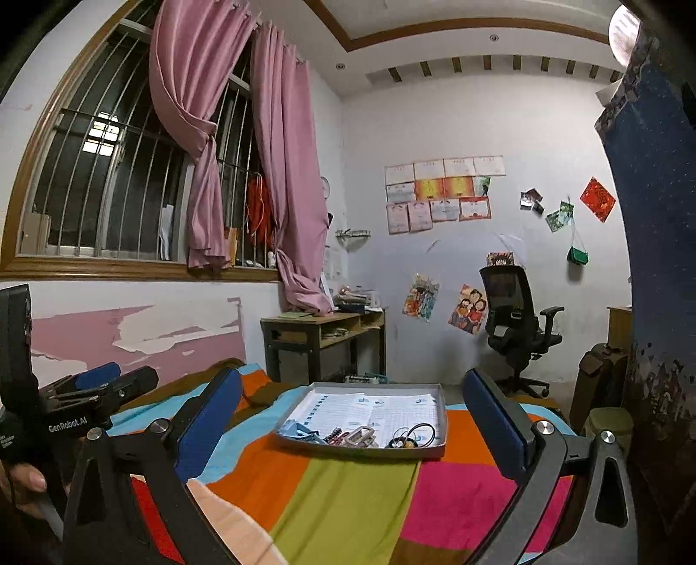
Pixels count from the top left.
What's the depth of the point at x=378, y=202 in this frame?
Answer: 8.0 ft
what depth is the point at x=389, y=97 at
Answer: 7.7 ft
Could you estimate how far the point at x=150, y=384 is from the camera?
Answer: 0.4 ft
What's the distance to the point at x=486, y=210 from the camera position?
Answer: 6.6 ft
